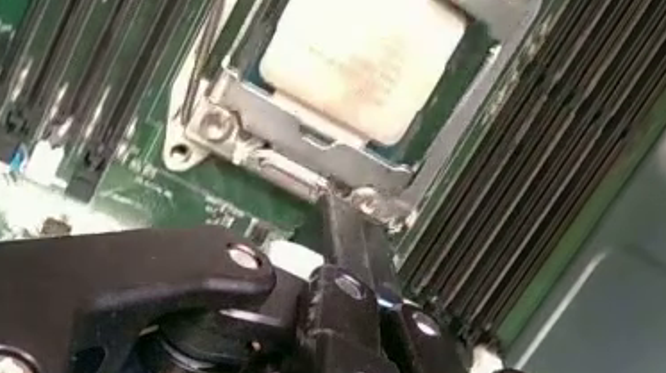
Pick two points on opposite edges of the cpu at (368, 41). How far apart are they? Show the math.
Physical size ≈ 4.3 cm
Edges: (293, 0), (437, 79)
Size in pixels = √((437 - 293)² + (79 - 0)²) = 164 px
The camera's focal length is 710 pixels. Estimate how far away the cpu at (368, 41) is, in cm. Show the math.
Depth = focal length × physical size / size in pixels = 710 × 4.3 / 164 = 18.6 cm
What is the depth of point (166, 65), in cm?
18.4
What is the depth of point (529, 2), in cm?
18.7
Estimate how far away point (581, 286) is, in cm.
21.4
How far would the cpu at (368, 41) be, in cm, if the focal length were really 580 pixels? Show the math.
Depth = focal length × physical size / size in pixels = 580 × 4.3 / 164 = 15.2 cm
